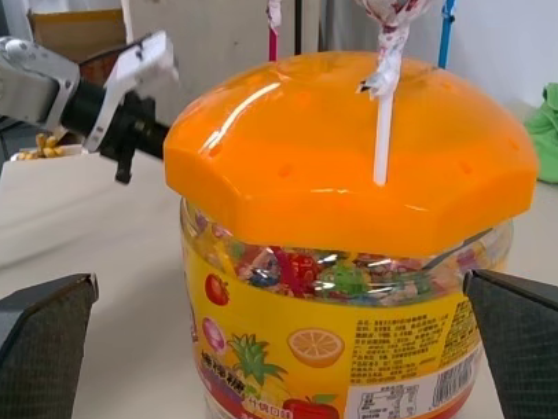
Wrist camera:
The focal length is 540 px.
> what is distance of point (x=94, y=121) to the camera
Report lengths in mm. Tell me briefly.
Estimated at 423 millimetres.
> Point (x=522, y=188) is how far from the camera in mm? Answer in a sentence.
That's 188 millimetres.
> So how far away from us is point (x=397, y=13) in this picture in mm? Tell me briefly.
Maybe 143 millimetres.
> Give me the depth of point (x=267, y=335). Report lengths in mm. Tell me briefly.
Estimated at 199 millimetres.
> If I'm looking through this camera, how far away is point (x=312, y=283) in mm? Tell me briefly.
About 186 millimetres from the camera.
> How much distance lies between point (x=447, y=278) and point (x=267, y=335), point to point in mm? Tell me briefly.
approx 67 millimetres
> distance camera point (x=386, y=151)
Report lengths in mm. Tell me briefly.
Maybe 165 millimetres.
> Along the viewing direction, how far away is point (x=447, y=278) in mm? Answer in a sentence.
It's about 187 millimetres away.
